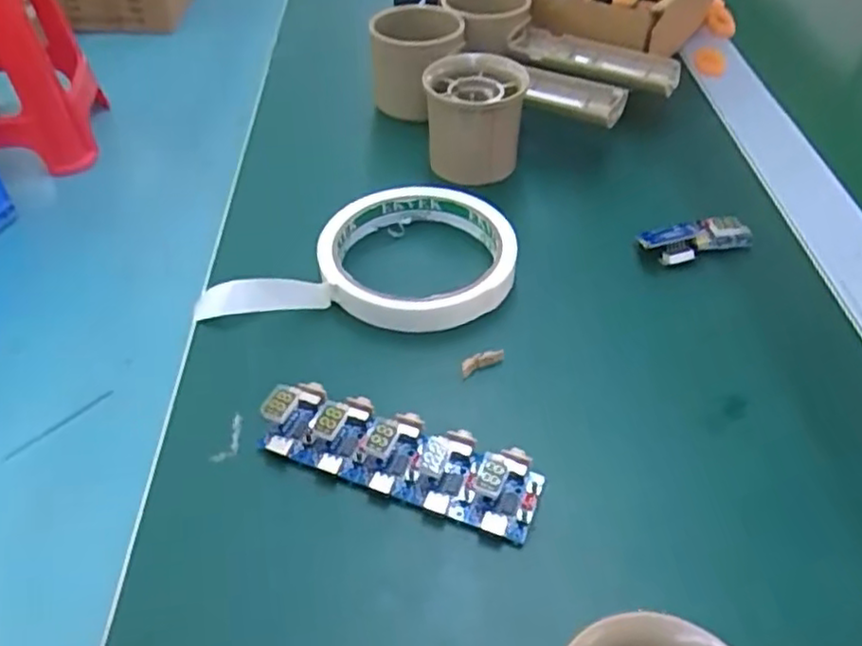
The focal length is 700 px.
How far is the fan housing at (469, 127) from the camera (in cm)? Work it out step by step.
Edge pixels: (475, 53), (475, 186)
Actual size ≈ 7.6 cm
Size in the image = 186 − 53 = 133 px
Depth = focal length × actual size ÷ size in the image = 700 × 7.6 ÷ 133 = 40.0 cm
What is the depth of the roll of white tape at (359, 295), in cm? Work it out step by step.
Edge pixels: (209, 287), (500, 303)
Actual size ≈ 14.3 cm
Size in the image = √((500 − 209)² + (303 − 287)²) = 291 px
Depth = focal length × actual size ÷ size in the image = 700 × 14.3 ÷ 291 = 34.4 cm
